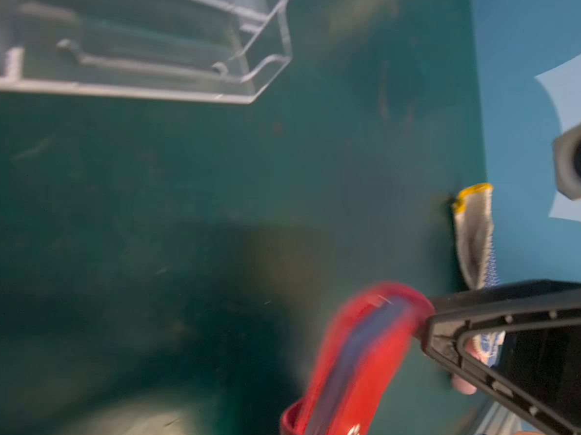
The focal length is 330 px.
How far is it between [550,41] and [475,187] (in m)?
0.29

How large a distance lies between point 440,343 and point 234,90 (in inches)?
5.70

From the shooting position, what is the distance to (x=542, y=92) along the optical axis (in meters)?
0.48

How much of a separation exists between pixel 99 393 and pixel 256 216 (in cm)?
9.3

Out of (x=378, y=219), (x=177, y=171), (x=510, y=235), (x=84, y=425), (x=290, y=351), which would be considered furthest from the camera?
(x=510, y=235)

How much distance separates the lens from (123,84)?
5.38 inches

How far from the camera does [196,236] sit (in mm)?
147

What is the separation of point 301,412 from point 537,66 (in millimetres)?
594

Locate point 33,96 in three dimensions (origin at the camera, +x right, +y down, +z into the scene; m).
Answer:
(-0.078, -0.034, 0.119)

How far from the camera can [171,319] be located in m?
0.13

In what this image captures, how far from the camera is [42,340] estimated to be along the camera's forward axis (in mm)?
108

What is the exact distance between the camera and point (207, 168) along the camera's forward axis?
156mm

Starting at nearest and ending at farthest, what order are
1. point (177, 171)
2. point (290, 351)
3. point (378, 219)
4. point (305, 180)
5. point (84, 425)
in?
1. point (84, 425)
2. point (177, 171)
3. point (290, 351)
4. point (305, 180)
5. point (378, 219)

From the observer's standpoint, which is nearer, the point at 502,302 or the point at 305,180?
the point at 502,302

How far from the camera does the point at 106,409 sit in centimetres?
11.4

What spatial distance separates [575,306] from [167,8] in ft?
0.66

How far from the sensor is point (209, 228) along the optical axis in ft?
0.50

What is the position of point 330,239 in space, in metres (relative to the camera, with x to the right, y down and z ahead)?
(0.026, 0.014, 0.208)

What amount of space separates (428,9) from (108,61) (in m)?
0.36

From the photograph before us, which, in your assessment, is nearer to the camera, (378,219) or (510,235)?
(378,219)

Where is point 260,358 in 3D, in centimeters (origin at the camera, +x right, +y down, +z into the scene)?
(-1.4, 6.6, 15.9)

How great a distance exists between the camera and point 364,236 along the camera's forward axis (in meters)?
0.23
